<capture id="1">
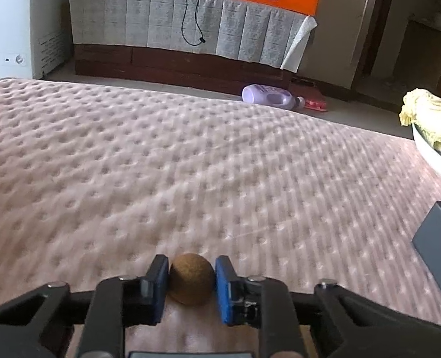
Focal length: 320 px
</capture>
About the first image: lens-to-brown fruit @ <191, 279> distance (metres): 0.143
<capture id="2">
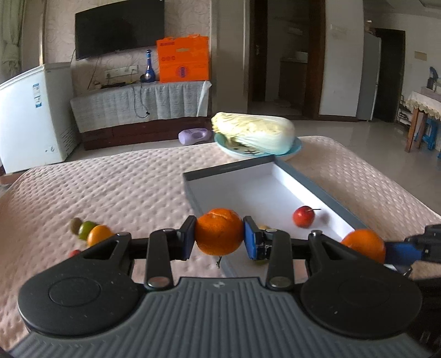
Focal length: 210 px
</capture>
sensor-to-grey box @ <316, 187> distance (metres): 0.282
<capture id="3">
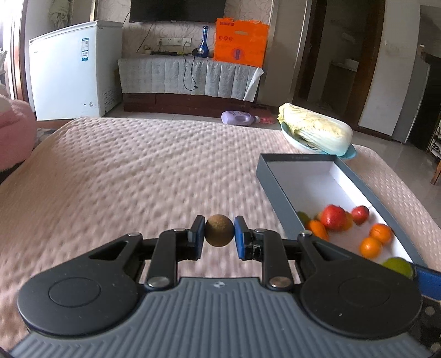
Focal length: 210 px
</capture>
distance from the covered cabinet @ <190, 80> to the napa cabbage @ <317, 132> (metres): 1.393
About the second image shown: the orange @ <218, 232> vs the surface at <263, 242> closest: surface at <263, 242>
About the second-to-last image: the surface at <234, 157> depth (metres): 0.450
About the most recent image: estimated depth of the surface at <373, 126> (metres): 2.200
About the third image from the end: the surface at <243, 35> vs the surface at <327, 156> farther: surface at <243, 35>
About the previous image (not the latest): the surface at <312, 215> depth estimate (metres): 0.252
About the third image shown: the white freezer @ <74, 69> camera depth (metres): 1.205
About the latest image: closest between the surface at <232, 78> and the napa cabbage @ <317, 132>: napa cabbage @ <317, 132>
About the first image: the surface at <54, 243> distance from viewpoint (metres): 0.167
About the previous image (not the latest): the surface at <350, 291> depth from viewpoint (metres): 0.047
